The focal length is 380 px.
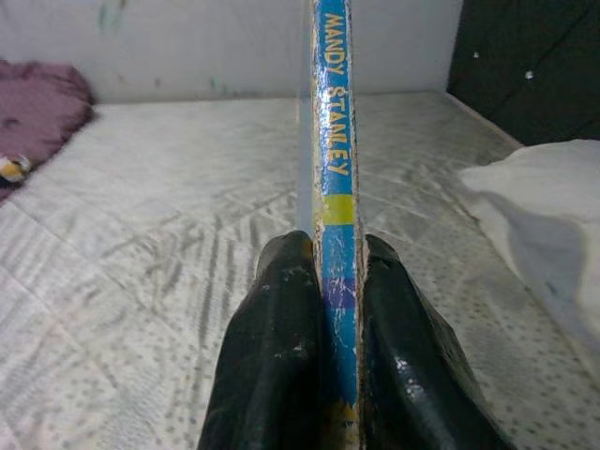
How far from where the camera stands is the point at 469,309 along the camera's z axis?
0.542m

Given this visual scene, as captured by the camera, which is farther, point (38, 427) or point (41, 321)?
point (41, 321)

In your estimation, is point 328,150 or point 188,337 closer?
point 328,150

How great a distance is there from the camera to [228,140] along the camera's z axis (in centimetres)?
102.2

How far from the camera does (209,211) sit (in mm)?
748

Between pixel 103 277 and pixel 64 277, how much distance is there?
0.202 feet

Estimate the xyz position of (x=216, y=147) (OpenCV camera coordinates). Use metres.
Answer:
(-0.221, -0.196, 0.984)

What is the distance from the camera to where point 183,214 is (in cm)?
74.0

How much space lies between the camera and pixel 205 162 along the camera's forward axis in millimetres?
920

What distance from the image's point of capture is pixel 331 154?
86mm

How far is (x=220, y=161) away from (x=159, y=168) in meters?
0.142

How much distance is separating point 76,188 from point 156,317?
46.0 cm

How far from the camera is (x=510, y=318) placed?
0.534 m

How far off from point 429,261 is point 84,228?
61.9 centimetres

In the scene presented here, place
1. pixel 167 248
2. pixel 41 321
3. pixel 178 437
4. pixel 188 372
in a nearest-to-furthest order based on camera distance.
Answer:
pixel 178 437 → pixel 188 372 → pixel 41 321 → pixel 167 248

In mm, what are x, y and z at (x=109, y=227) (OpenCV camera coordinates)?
(-358, 6, 709)

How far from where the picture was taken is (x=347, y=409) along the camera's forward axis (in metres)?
0.065

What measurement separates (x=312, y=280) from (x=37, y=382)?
1.721 feet

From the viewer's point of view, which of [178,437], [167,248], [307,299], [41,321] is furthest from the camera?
[167,248]

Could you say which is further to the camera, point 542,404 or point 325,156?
point 542,404

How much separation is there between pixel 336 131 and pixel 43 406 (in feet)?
1.663

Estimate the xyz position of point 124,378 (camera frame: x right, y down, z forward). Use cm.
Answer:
(-21.2, 18.4, 45.6)

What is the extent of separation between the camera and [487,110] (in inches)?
43.82
